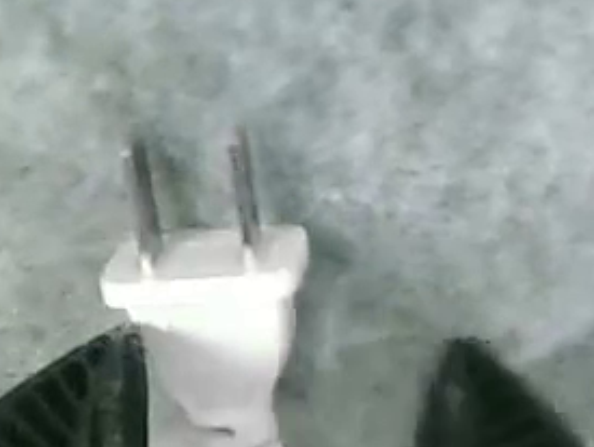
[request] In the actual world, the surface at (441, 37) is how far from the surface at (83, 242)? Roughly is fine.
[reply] Approx. 0.05 m
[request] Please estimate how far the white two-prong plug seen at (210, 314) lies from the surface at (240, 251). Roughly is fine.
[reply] Approx. 0.01 m
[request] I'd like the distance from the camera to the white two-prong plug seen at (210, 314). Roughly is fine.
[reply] Approx. 0.11 m
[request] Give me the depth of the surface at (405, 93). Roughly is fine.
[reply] Approx. 0.11 m
